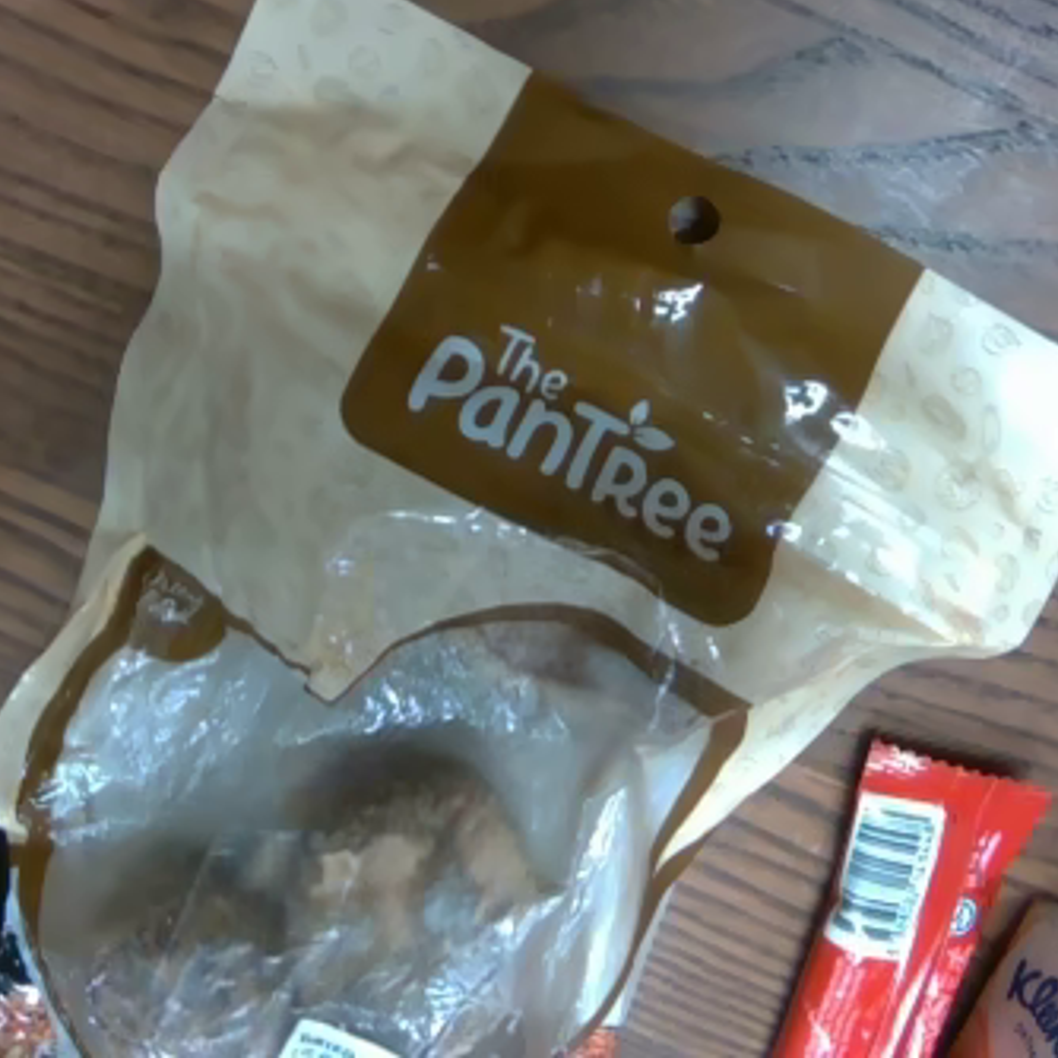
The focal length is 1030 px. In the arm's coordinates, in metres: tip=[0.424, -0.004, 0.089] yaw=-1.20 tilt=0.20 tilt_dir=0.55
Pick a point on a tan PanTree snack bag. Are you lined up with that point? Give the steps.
Tan PanTree snack bag: pixel (593, 467)
Going straight down, the gripper lands at: (538, 598)
Gap right in the image ≈ 0.008 m
Gap up in the image ≈ 0.021 m
Image right, in the arm's axes = (cos(yaw), sin(yaw)) = (cos(-1.20), sin(-1.20)) = (0.362, -0.932)
Image up, in the arm's axes = (-sin(yaw), cos(yaw)) = (0.932, 0.362)
Move = gap right × image right + gap up × image up = 0.008 × (0.362, -0.932) + 0.021 × (0.932, 0.362) = (0.022, 0.000) m
Goal = tip + move = (0.424, -0.004) + (0.022, 0.000) = (0.446, -0.004) m
Length of the move = √(0.022² + 0.000²) = 0.022 m
Lined up (within 0.02 m)? 0.022 ≥ 0.02, so no
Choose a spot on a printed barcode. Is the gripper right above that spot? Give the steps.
Printed barcode: pixel (894, 834)
Going straight down, the gripper lands at: (538, 598)
Gap right in the image ≈ 0.066 m
Gap up in the image ≈ -0.053 m
Image right, in the arm's axes = (cos(yaw), sin(yaw)) = (cos(-1.20), sin(-1.20)) = (0.362, -0.932)
Image up, in the arm's axes = (-sin(yaw), cos(yaw)) = (0.932, 0.362)
Move = gap right × image right + gap up × image up = 0.066 × (0.362, -0.932) + (-0.053) × (0.932, 0.362) = (-0.026, -0.081) m
Goal = tip + move = (0.424, -0.004) + (-0.026, -0.081) = (0.398, -0.085) m
Length of the move = √((-0.026)² + (-0.081)²) = 0.085 m
Lined up (within 0.02 m)? 0.085 ≥ 0.02, so no
